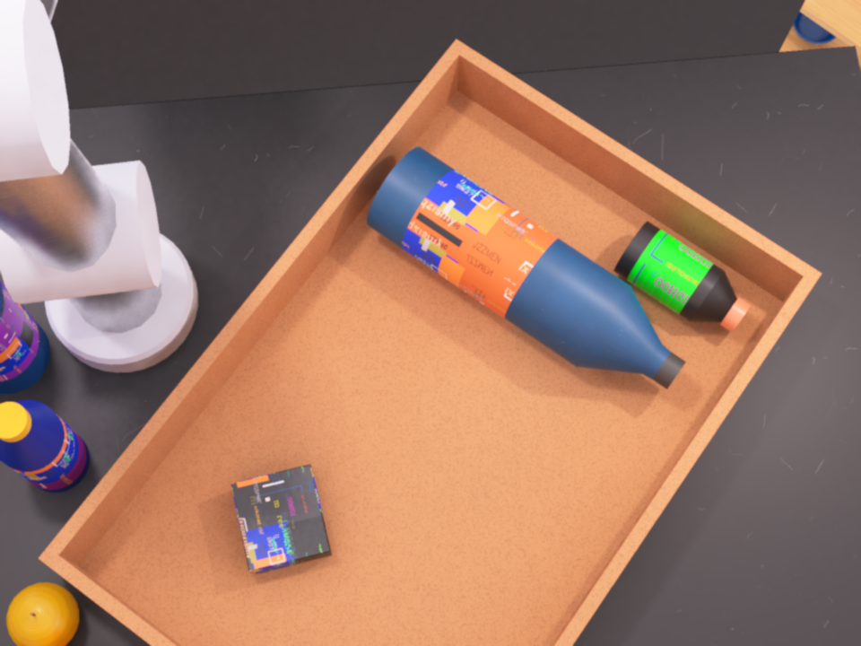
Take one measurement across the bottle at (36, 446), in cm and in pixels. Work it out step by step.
Real size: about 5.5 cm
Edge pixels: (18, 473), (58, 417)
Apparent size = sqrt((58 - 18)^2 + (473 - 417)^2) = 69 px
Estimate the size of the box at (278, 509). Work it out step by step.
Real size: about 8.2 cm
Edge pixels: (270, 474), (291, 565)
Apparent size = sqrt((291 - 270)^2 + (565 - 474)^2) = 93 px
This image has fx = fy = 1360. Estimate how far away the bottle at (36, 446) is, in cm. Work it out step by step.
Distance = focal length * real size / apparent size = 1360 * 5.5 / 69 = 108.4 cm
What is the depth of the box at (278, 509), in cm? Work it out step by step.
Distance = focal length * real size / apparent size = 1360 * 8.2 / 93 = 119.9 cm
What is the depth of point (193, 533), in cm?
121.3
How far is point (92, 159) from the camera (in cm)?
132.6
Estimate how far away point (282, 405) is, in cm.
125.0
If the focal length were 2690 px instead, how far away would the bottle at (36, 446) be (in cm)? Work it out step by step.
Distance = focal length * real size / apparent size = 2690 * 5.5 / 69 = 214.4 cm
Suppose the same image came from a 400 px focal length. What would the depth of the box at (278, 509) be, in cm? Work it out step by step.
Distance = focal length * real size / apparent size = 400 * 8.2 / 93 = 35.3 cm
